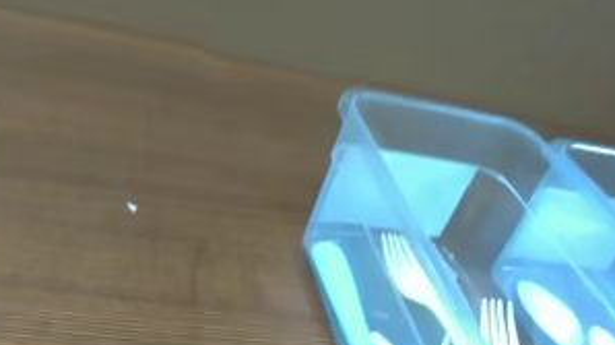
[request] Which one's nearer, pixel (554, 331) or pixel (221, 290)?
a: pixel (554, 331) b: pixel (221, 290)
[reply] b: pixel (221, 290)
[request] distance camera pixel (611, 32)
a: 28 inches b: 15 inches c: 54 inches
[reply] a: 28 inches
[request] For pixel (147, 341) and pixel (126, 178), which is farther from the camera?
a: pixel (147, 341) b: pixel (126, 178)
[reply] b: pixel (126, 178)
